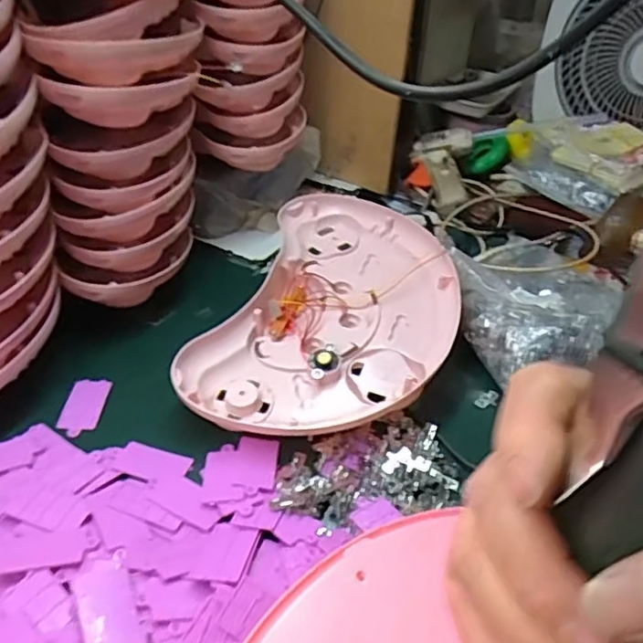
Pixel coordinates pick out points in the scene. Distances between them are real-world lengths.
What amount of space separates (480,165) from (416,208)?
13.5 cm

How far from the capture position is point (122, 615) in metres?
0.385

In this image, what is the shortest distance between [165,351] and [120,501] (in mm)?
208

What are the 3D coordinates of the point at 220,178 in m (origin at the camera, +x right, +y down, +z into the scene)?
(-0.126, -0.178, 0.771)

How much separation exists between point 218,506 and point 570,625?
1.158ft

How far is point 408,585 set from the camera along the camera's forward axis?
0.364m

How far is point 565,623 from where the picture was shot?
0.511 ft

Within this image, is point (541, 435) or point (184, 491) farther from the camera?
point (184, 491)

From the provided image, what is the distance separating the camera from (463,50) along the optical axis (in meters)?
1.043

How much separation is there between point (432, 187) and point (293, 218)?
272 millimetres

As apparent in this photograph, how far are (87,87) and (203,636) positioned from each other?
427 mm

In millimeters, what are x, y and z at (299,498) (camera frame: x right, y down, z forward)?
(-17, 137, 481)

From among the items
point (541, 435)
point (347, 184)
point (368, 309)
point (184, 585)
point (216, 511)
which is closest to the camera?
point (541, 435)

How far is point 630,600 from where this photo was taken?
144mm

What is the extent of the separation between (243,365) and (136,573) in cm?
22.0

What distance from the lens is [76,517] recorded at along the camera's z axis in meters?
0.464

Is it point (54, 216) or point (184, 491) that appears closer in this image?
point (184, 491)

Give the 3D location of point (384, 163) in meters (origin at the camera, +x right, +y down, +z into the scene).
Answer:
(0.091, -0.231, 0.904)

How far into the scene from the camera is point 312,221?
2.432 ft

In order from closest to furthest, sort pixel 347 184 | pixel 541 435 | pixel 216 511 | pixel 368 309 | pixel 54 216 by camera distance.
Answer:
pixel 541 435 → pixel 216 511 → pixel 54 216 → pixel 368 309 → pixel 347 184

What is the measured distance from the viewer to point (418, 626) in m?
0.347

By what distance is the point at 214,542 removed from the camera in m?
0.444

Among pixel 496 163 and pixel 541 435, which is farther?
pixel 496 163
